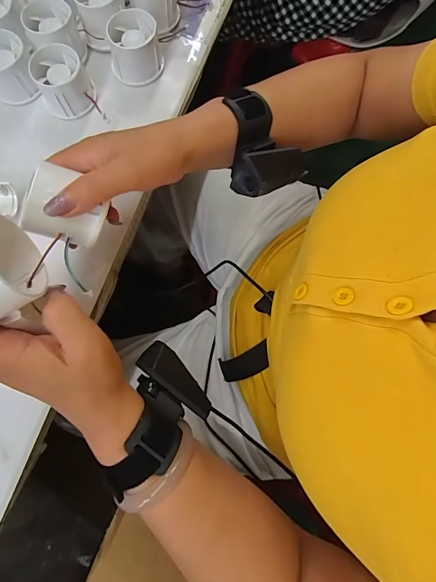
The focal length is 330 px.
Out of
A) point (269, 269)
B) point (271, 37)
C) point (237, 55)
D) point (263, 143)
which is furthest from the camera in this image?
point (237, 55)

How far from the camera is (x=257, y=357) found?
1.232ft

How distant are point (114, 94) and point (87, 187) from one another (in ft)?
0.689

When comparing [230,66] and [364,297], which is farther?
[230,66]

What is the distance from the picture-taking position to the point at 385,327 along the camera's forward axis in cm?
20.7

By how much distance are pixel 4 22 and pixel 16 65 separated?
1.94 inches

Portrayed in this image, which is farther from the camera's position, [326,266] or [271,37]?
[271,37]

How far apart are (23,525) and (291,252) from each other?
70.8 centimetres

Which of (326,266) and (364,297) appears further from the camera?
(326,266)

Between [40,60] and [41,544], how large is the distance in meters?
0.788

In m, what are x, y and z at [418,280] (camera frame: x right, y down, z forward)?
(0.108, -0.010, 0.201)

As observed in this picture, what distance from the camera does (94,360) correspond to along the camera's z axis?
0.685ft

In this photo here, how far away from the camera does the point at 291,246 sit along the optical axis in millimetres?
398

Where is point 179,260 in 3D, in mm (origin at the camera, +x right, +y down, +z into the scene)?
(-122, -104, 967)

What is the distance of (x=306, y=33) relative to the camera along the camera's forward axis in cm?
61.6

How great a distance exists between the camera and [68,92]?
28.2 centimetres

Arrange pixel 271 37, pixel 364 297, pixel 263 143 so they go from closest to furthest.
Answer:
pixel 364 297, pixel 263 143, pixel 271 37

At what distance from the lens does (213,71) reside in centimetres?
73.5

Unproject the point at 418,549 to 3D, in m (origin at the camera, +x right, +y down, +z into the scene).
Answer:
(0.086, 0.109, 0.184)

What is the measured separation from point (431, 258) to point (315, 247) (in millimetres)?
70

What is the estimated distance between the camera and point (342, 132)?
32.8 cm

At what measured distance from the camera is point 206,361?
471mm

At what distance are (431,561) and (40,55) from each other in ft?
1.467
